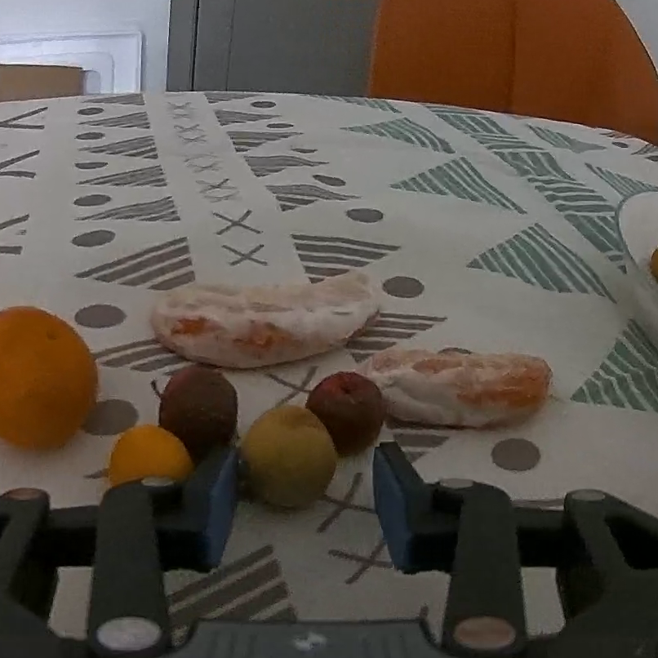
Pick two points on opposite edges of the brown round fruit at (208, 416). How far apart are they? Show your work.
Actual size: about 2.5 cm
Endpoints: (170, 379), (232, 440)
Size in pixels = sqrt((232 - 170)^2 + (440 - 379)^2) = 87 px
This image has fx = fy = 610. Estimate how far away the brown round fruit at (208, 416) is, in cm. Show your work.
Distance from the camera = focal length * actual size / size in pixels = 610 * 2.5 / 87 = 17.5 cm
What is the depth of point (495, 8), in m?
0.704
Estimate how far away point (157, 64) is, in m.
1.488
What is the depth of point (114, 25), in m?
1.395
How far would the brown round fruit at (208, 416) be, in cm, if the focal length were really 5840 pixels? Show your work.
Distance from the camera = focal length * actual size / size in pixels = 5840 * 2.5 / 87 = 167.8 cm
